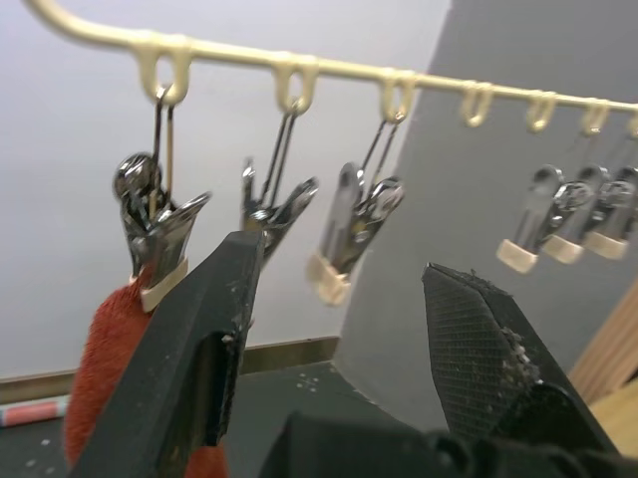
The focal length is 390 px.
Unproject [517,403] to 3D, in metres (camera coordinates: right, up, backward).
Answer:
(0.032, -0.026, -0.063)

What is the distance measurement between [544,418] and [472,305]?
24mm

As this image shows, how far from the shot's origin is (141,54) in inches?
5.47

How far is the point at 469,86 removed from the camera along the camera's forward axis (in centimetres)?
18.7

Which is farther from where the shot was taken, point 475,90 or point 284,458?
point 475,90

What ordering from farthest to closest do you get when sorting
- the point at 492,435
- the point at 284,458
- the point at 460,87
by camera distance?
1. the point at 460,87
2. the point at 492,435
3. the point at 284,458

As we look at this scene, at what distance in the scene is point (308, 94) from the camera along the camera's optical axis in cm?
17.1

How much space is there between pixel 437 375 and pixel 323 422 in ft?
0.169

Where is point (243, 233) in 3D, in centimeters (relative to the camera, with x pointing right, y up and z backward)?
(-1.7, 0.1, -9.2)

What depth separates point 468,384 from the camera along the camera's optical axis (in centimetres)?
7.7

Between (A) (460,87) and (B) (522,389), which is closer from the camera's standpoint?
(B) (522,389)

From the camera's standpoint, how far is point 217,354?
65 millimetres

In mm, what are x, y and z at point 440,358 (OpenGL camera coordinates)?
(28, -27, -90)

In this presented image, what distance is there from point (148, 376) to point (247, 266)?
29 mm

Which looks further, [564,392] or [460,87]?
[460,87]

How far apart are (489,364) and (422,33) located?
0.916 metres

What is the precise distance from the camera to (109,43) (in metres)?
0.141

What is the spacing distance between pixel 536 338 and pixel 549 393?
0.42 inches

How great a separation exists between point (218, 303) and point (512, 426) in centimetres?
5.4

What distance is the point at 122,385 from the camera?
5.7 cm

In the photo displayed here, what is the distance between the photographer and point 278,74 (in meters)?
0.160

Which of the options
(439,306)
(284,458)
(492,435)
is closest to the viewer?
(284,458)

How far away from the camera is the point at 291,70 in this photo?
16.0 centimetres
